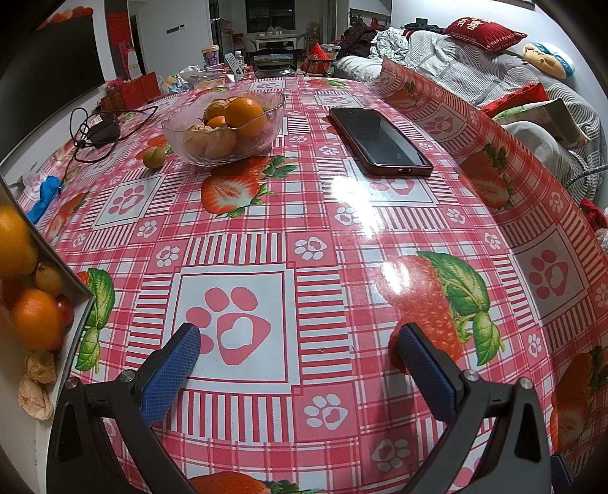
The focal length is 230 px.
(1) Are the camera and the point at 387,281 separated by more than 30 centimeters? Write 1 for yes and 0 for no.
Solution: 0
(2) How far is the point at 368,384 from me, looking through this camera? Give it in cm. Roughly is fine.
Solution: 11 centimeters
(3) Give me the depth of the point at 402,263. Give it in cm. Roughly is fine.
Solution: 16 centimeters
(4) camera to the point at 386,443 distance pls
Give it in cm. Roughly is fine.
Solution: 9 centimeters
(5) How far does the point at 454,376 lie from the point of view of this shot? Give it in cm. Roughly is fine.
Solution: 7 centimeters
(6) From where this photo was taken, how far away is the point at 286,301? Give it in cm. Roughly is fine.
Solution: 14 centimeters
